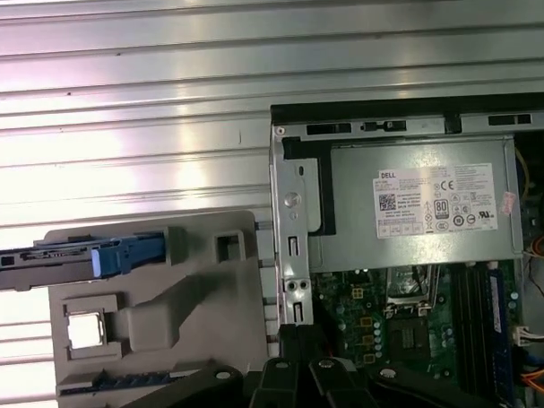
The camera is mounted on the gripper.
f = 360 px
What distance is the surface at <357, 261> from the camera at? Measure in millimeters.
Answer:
219 millimetres.
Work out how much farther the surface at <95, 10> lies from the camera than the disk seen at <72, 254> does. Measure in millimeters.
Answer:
166 millimetres.
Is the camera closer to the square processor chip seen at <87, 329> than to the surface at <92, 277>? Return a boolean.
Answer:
False
